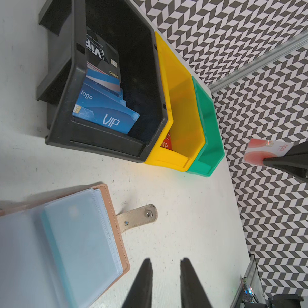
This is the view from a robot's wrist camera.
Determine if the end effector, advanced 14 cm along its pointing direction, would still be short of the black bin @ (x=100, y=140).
No.
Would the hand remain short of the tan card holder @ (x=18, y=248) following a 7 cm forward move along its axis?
No.
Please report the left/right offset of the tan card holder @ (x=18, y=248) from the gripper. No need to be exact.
Left: 11 cm.
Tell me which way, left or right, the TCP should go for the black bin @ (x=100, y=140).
Left.
